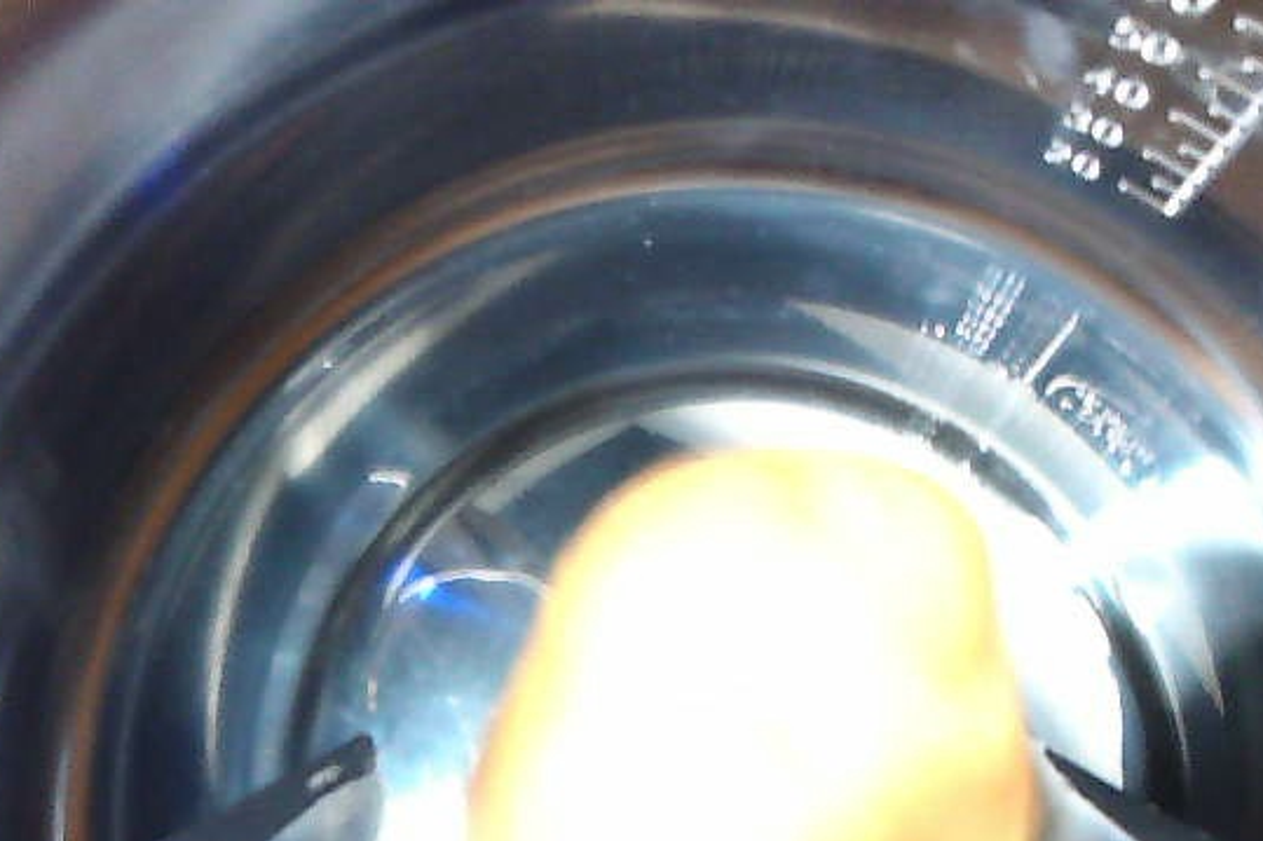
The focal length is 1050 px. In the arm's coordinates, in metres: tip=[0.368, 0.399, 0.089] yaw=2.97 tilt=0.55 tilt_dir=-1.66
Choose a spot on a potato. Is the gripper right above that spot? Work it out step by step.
Potato: at (748, 800)
Spot straight below the gripper: (694, 762)
Offset right in the image ≈ 0.007 m
Offset up in the image ≈ -0.003 m
Image right, in the arm's axes = (cos(yaw), sin(yaw)) = (cos(2.97), sin(2.97)) = (-0.985, 0.171)
Image up, in the arm's axes = (-sin(yaw), cos(yaw)) = (-0.171, -0.985)
Move = offset right · image right + offset up · image up = 0.007 · (-0.985, 0.171) + (-0.003) · (-0.171, -0.985) = (-0.006, 0.004) m
Goal = tip + move = (0.368, 0.399) + (-0.006, 0.004) = (0.362, 0.403) m
Distance to move = √((-0.006)² + 0.004²) = 0.007 m
Lined up (within 0.02 m)? 0.007 < 0.02, so yes
